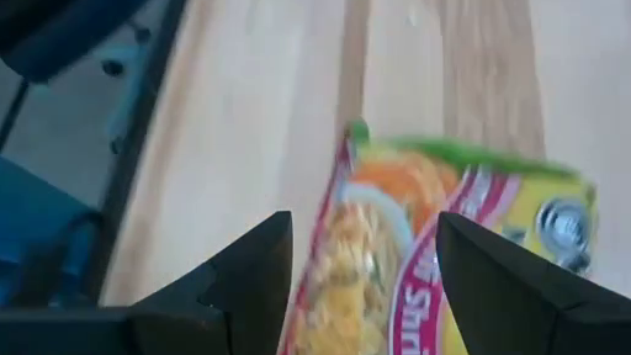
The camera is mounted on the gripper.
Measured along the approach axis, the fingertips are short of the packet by 0.7 inches.
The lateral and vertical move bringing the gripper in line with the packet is 0.2 inches right and 2.0 inches down.
